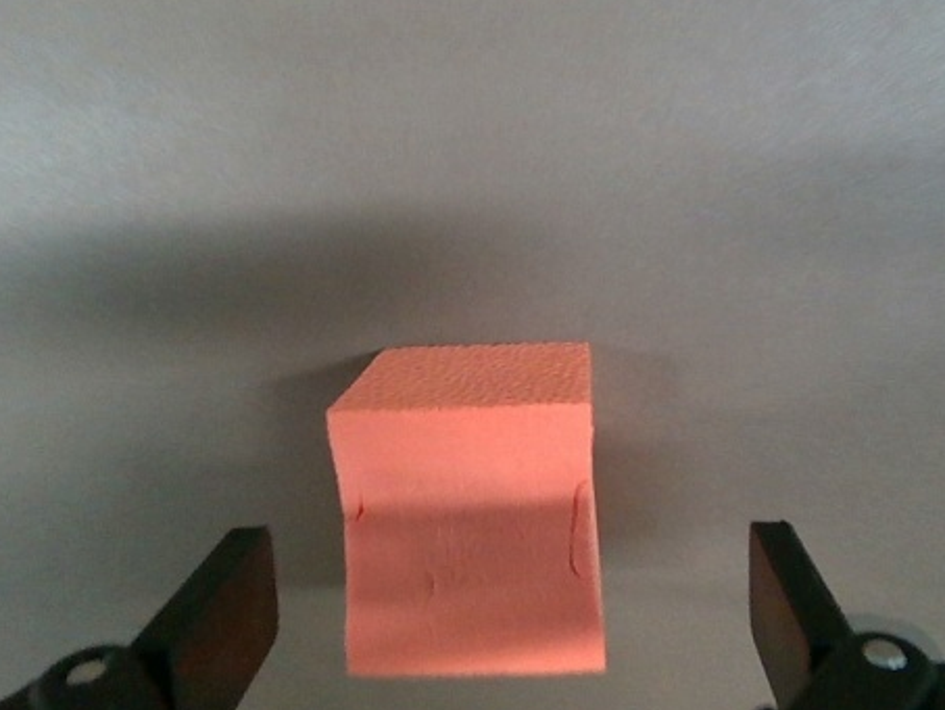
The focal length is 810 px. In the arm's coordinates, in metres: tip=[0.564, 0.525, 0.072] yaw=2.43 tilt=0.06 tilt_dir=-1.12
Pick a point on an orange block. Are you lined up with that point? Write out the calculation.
Orange block: at (472, 541)
Spot straight below the gripper: (521, 500)
Error right in the image ~ -0.011 m
Error up in the image ~ -0.010 m
Image right, in the arm's axes = (cos(yaw), sin(yaw)) = (cos(2.43), sin(2.43)) = (-0.757, 0.653)
Image up, in the arm's axes = (-sin(yaw), cos(yaw)) = (-0.653, -0.757)
Move = error right * image right + error up * image up = -0.011 * (-0.757, 0.653) + (-0.010) * (-0.653, -0.757) = (0.015, 0.000) m
New position = tip + move = (0.564, 0.525) + (0.015, 0.000) = (0.579, 0.525) m
Length of the move = sqrt(0.015**2 + 0.000**2) = 0.015 m
Lined up (within 0.02 m)? 0.015 < 0.02, so yes
